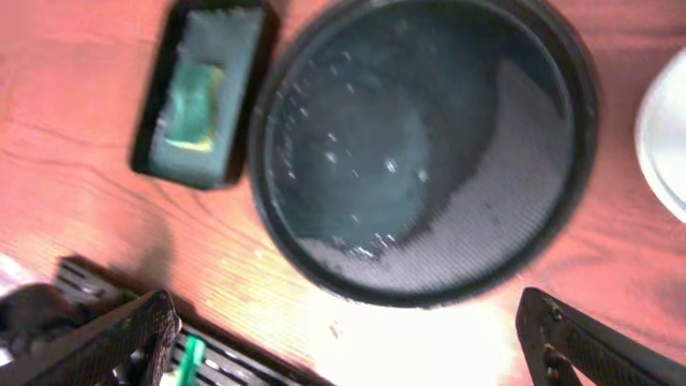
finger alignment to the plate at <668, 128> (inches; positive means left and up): (-10.2, 0.1)
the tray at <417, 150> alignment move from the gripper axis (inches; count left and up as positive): (-3.1, -1.6)
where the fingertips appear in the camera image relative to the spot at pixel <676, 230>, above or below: below
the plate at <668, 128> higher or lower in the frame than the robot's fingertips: higher
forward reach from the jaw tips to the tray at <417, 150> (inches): 10.8
